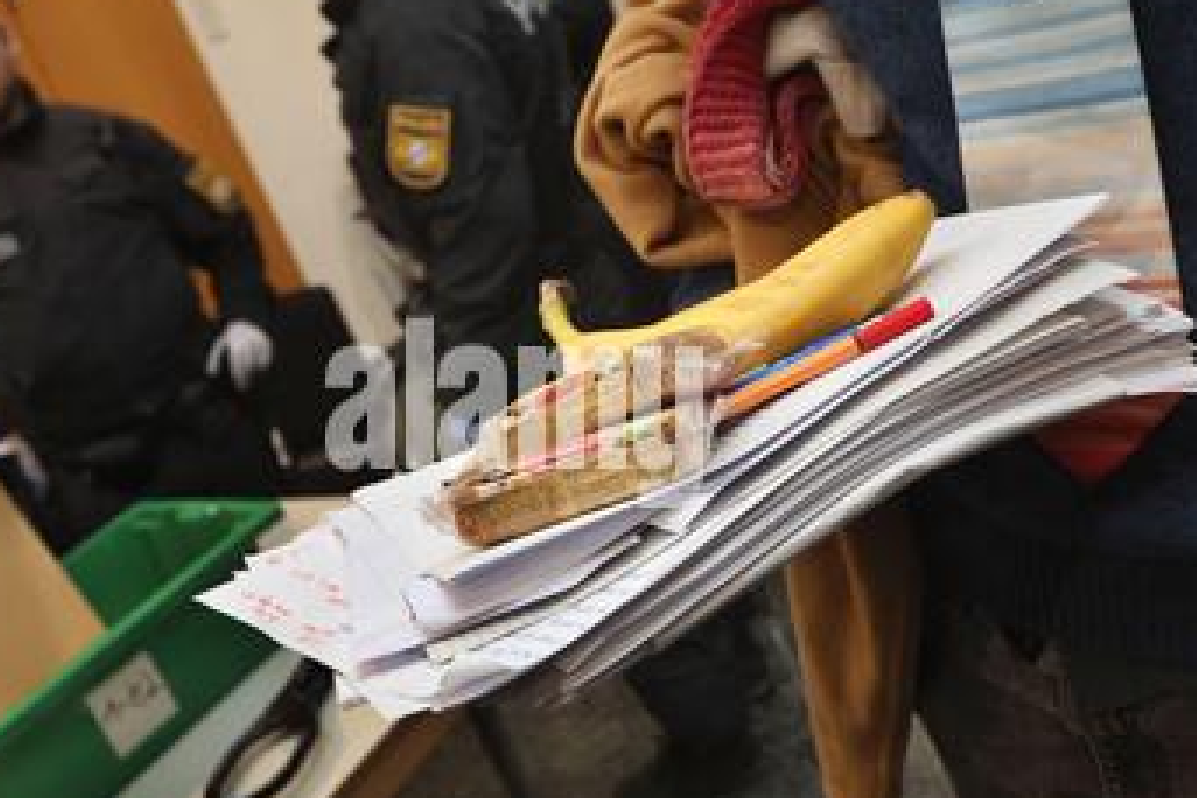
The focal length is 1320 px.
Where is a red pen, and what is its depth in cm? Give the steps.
Position in the image: (824, 358)
Opposite edges: (719, 414), (929, 306)
Apparent span = sqrt((929 - 719)^2 + (414 - 306)^2) = 236 px
Physical span ≈ 8.6 cm
Distance = focal length * physical span / apparent span = 1320 * 8.6 / 236 = 48.1 cm
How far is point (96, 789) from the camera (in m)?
1.016
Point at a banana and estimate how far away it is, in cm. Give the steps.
Position in the image: (775, 295)
Opposite edges: (565, 358), (922, 246)
Apparent span = sqrt((922 - 565)^2 + (358 - 246)^2) = 374 px
Physical span ≈ 14.2 cm
Distance = focal length * physical span / apparent span = 1320 * 14.2 / 374 = 50.1 cm
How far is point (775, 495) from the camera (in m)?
0.459
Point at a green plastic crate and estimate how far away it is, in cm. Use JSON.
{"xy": [61, 715], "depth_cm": 100.3}
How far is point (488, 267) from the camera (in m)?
0.603
